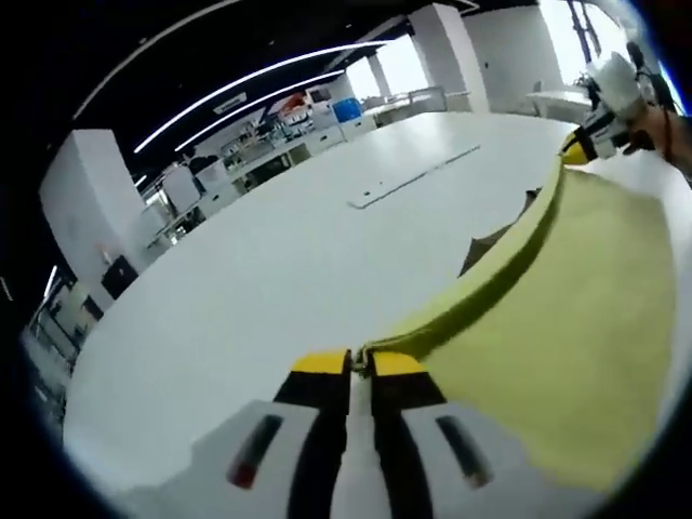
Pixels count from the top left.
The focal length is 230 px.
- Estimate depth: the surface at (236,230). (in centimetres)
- Depth: 46.5 centimetres.
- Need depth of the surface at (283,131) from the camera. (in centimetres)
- About 473.9 centimetres.
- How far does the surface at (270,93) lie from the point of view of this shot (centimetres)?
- 488.9 centimetres or so.
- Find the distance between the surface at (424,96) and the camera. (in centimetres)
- The surface at (424,96) sits about 219.0 centimetres away.
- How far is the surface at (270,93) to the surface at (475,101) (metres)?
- roughly 5.220 metres
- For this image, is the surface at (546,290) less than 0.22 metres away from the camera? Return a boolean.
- true
